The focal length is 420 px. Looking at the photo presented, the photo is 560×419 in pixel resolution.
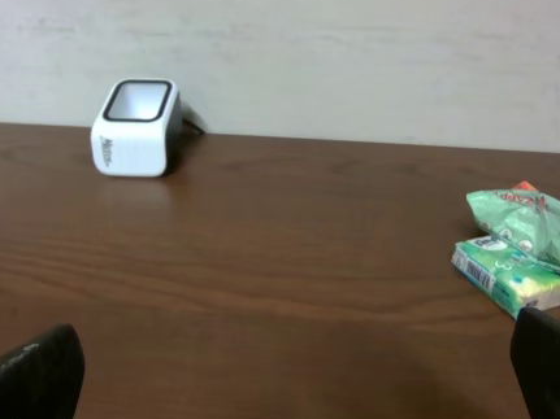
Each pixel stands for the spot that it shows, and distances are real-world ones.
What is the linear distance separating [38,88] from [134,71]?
0.159 metres

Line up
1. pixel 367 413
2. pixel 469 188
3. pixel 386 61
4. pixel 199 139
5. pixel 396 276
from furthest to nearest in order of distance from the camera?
pixel 199 139
pixel 386 61
pixel 469 188
pixel 396 276
pixel 367 413

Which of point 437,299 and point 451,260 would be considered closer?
point 437,299

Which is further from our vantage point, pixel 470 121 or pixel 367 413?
pixel 470 121

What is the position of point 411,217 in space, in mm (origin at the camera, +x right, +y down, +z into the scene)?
(139, 8, 443)

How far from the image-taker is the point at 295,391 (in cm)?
27.3

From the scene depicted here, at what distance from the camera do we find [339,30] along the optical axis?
20.95 inches

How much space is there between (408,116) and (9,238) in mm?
498

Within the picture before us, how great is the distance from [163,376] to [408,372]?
0.164 m

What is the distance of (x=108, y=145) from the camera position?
19.33 inches

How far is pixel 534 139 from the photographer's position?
57.5 cm

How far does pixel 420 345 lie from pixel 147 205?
1.015 ft

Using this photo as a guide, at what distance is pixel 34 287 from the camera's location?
0.353m

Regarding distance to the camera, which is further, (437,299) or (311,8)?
(311,8)

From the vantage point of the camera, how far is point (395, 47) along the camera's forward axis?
53.4 cm

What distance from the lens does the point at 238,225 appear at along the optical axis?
1.412ft

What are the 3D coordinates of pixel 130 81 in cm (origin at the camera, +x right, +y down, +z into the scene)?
(-19.3, -16.7, 54.5)

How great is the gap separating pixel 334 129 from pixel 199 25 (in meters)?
0.230

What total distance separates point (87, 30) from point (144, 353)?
0.471 meters

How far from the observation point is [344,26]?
0.528m

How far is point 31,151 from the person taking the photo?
0.576 metres

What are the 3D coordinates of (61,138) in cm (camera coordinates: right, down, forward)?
(-31.8, -10.4, 61.5)

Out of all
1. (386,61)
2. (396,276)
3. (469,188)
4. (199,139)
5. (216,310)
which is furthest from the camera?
(199,139)
